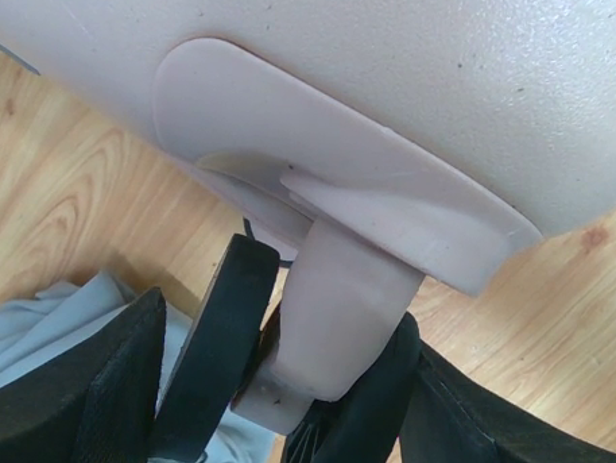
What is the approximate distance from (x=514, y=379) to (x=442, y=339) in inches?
2.03

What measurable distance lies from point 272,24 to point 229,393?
70 millimetres

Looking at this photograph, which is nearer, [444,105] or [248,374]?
[444,105]

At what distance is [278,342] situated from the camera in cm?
11.7

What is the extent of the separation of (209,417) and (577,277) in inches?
11.47

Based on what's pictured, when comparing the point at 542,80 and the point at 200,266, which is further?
the point at 200,266

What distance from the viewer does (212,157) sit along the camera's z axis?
10.3 centimetres

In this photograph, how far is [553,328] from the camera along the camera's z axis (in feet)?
1.153

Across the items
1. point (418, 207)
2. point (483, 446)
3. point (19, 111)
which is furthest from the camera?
point (19, 111)

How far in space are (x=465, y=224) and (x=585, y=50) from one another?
0.031 meters

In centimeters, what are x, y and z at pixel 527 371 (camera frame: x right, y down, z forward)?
(13.6, 8.7, 35.8)

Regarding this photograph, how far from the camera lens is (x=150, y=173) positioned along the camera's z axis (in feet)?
1.186

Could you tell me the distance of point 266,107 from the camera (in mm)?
93

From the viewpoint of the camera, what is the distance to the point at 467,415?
0.290 ft

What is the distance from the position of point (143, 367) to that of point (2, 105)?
315mm

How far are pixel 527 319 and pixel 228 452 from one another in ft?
0.647

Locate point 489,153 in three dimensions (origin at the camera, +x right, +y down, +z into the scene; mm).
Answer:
(27, -12, 88)

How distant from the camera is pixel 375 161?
0.093 m

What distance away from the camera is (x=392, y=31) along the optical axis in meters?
0.083

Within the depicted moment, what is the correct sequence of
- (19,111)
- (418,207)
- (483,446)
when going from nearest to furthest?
1. (483,446)
2. (418,207)
3. (19,111)

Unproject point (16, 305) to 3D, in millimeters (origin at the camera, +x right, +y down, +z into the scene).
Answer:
(-184, 47, 360)

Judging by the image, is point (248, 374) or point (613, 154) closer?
point (613, 154)

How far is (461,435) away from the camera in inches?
3.33
